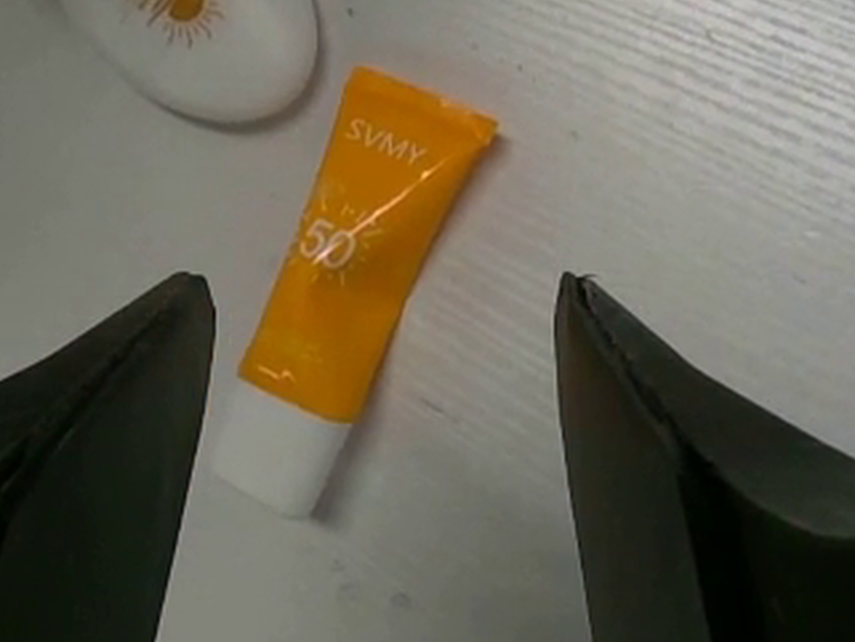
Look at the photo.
When the tube seen at 355,270 is moved to the compact seen at 187,17, does it go right or left in the photo?

Left.

Is the tube seen at 355,270 too wide for fingers limited to a 0.07 m opening? Write 1 for yes and 0 for no.

0

Vertically in the image, from the compact seen at 187,17 to the tube seen at 355,270: up or down?

Down.

